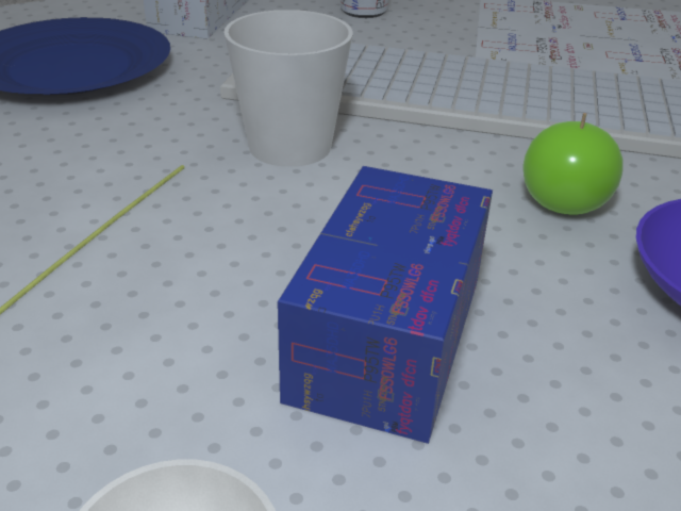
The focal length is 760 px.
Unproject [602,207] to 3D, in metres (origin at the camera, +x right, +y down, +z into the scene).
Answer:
(0.183, -0.034, 0.535)

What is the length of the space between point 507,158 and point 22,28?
0.484m

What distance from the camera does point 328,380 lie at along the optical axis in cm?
35.6

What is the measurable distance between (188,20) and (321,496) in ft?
1.869

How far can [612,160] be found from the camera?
0.491m

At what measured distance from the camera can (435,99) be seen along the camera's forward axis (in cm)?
63.2

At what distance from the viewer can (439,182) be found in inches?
16.72

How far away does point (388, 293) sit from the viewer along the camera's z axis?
344mm

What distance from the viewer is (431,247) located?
0.374m

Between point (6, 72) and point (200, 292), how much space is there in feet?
1.208

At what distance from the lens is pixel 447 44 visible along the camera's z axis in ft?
2.565

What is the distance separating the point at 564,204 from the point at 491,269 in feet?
0.245

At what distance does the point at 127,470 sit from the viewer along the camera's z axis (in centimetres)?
34.3

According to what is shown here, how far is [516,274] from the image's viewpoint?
469 millimetres

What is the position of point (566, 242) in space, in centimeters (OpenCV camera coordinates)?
(14.7, -0.9, 49.9)

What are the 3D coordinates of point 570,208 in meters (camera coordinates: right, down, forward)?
(0.152, -0.031, 0.504)
